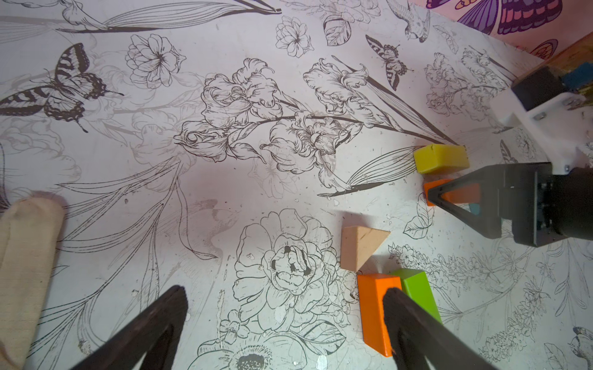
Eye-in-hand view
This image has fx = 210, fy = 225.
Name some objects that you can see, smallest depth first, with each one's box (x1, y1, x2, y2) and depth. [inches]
wooden triangular block: [340, 226, 390, 272], 7.9 in
green block: [391, 268, 442, 323], 8.1 in
yellow block: [414, 144, 470, 174], 10.5 in

